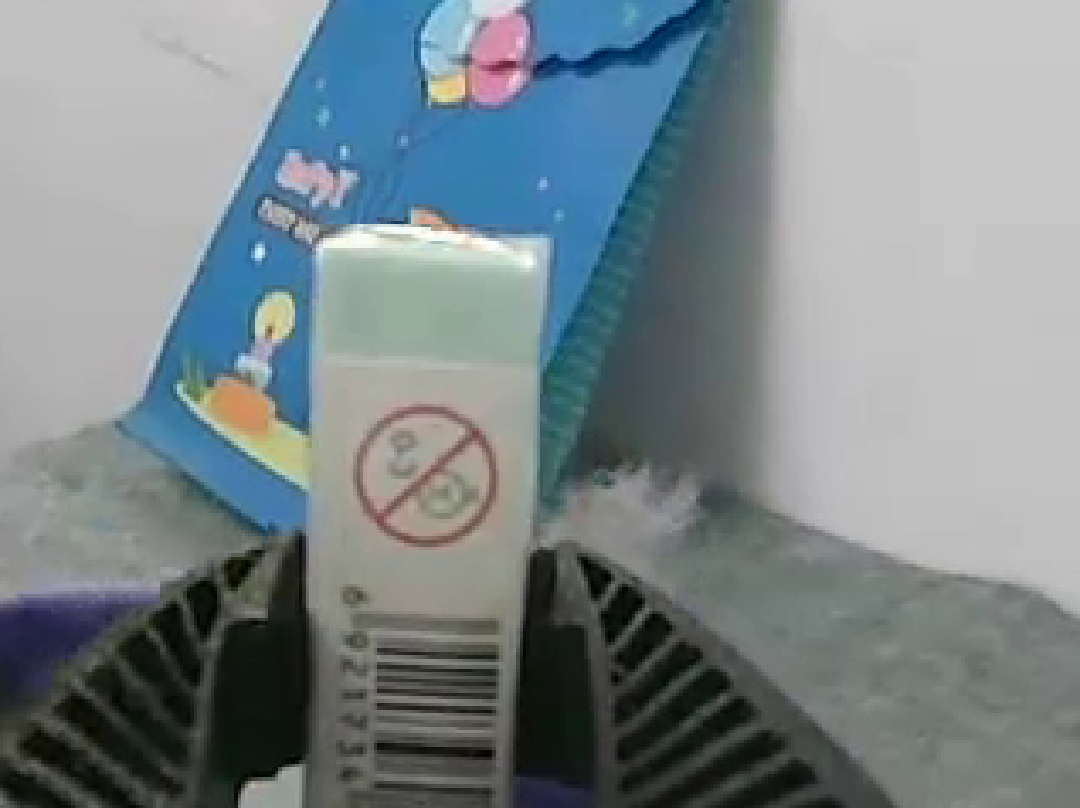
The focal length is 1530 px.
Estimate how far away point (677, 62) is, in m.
0.500
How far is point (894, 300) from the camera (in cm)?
51.1
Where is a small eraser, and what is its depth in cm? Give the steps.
Position in the image: (429, 320)
Edges: (310, 627), (517, 638)
Size in pixels = sqrt((517 - 310)^2 + (638 - 627)^2) = 207 px
True size: about 1.6 cm
Depth = focal length * true size / size in pixels = 1530 * 1.6 / 207 = 11.8 cm
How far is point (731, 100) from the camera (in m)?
0.535
